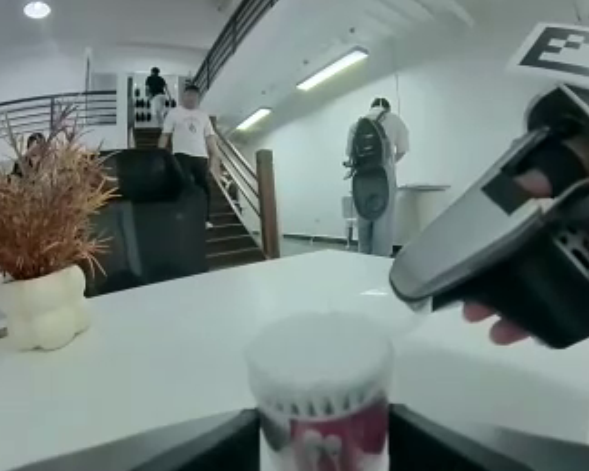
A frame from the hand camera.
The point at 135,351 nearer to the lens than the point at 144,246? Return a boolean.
True
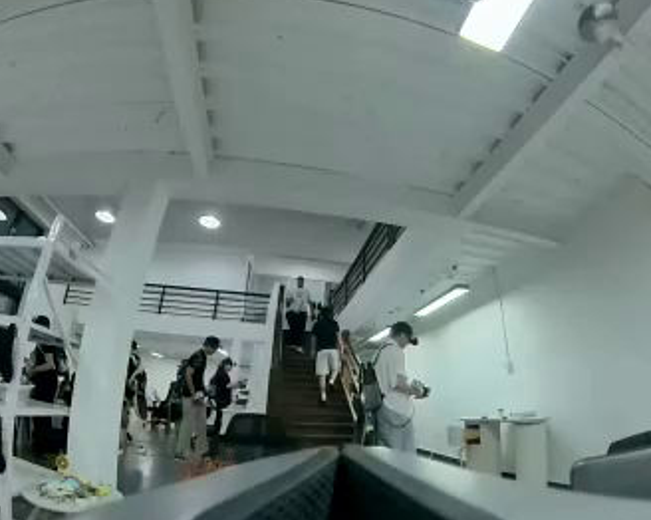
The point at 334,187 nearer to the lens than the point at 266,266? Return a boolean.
True
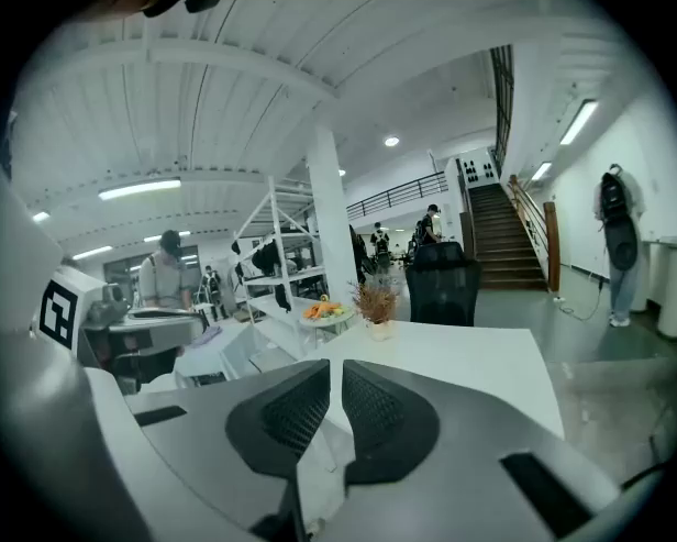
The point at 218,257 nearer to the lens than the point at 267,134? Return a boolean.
False
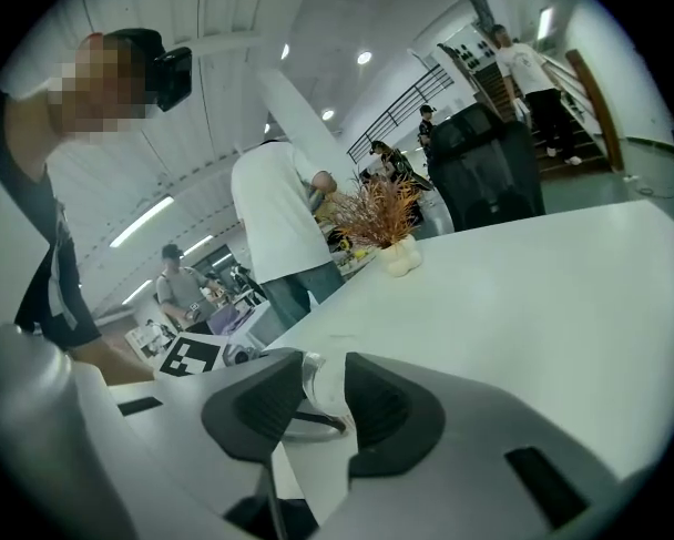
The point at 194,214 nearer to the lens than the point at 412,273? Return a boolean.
False
